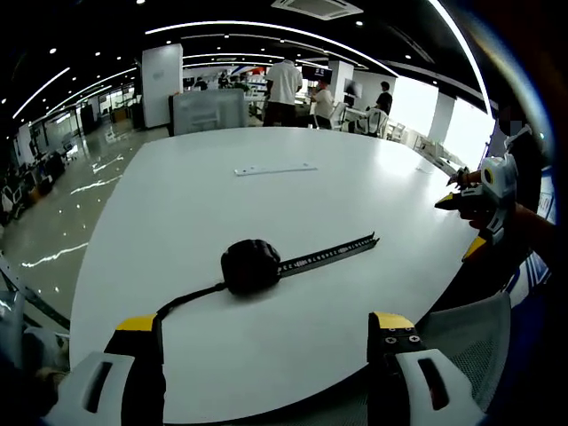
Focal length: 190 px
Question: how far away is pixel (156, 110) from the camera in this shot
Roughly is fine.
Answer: 3.90 m

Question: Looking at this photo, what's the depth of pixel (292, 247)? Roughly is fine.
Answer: 0.37 m

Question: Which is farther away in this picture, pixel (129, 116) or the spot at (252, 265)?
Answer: pixel (129, 116)

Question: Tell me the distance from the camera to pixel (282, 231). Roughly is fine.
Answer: 0.40 m

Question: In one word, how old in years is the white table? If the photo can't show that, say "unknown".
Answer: Unknown

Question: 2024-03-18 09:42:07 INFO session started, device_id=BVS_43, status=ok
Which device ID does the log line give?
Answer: The log line gives the device ID as BVS_43.

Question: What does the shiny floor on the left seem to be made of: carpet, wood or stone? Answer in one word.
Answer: Stone

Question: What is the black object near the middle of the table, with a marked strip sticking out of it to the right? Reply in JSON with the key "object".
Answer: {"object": "tape measure"}

